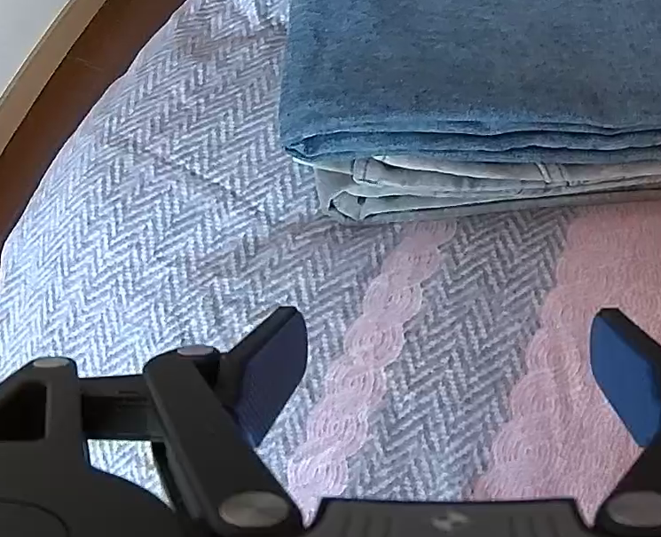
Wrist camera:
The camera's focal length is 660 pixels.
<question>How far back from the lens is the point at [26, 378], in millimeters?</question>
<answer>95 mm</answer>
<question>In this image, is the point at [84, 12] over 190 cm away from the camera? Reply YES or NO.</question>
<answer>NO</answer>
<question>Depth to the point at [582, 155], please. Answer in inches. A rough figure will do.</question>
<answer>13 in</answer>
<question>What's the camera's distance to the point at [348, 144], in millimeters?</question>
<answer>339 mm</answer>
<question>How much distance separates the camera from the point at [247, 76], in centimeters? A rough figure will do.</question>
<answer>45 cm</answer>
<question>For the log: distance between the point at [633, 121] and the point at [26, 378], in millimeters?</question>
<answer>325 mm</answer>
